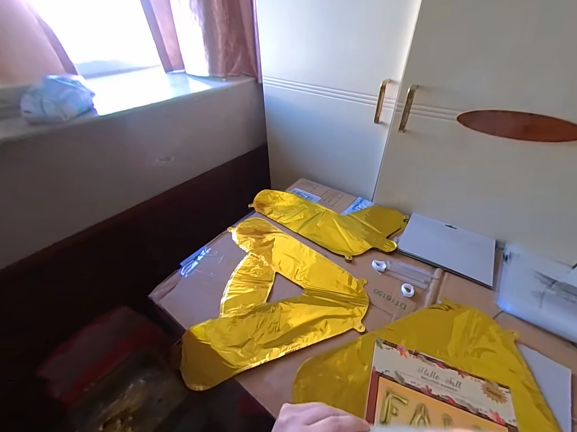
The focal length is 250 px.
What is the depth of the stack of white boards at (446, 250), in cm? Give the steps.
Edge pixels: (398, 237), (493, 276)
Physical size ≈ 24.6 cm
Size in the image = sqrt((493 - 398)^2 + (276 - 237)^2) = 103 px
Distance from the camera = focal length * physical size / size in the image = 250 * 24.6 / 103 = 59.7 cm
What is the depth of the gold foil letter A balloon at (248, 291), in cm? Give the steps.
Edge pixels: (185, 330), (365, 329)
Physical size ≈ 38.5 cm
Size in the image = sqrt((365 - 185)^2 + (330 - 329)^2) = 180 px
Distance from the camera = focal length * physical size / size in the image = 250 * 38.5 / 180 = 53.5 cm
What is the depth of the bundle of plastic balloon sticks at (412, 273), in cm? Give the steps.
Edge pixels: (386, 268), (432, 280)
Physical size ≈ 10.3 cm
Size in the image = sqrt((432 - 386)^2 + (280 - 268)^2) = 48 px
Distance from the camera = focal length * physical size / size in the image = 250 * 10.3 / 48 = 53.6 cm
